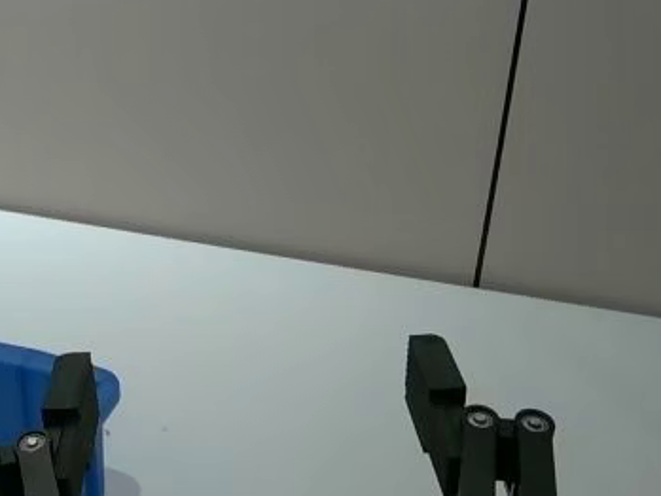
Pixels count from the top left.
From the viewpoint of this photo, the surface at (103,283) is 0.553m away.
Seen from the camera, the surface at (447,127) lies at a depth of 0.545m.
The surface at (398,428) lies at roughly 0.451m from the camera.
From the viewpoint of this photo, the surface at (353,182) is 0.580m away.
The z-distance from the camera to the surface at (230,430) is 0.435m.
The surface at (6,175) lies at roughly 0.640m from the camera.
Relative to the camera, the surface at (260,258) sits at a depth of 0.604m.
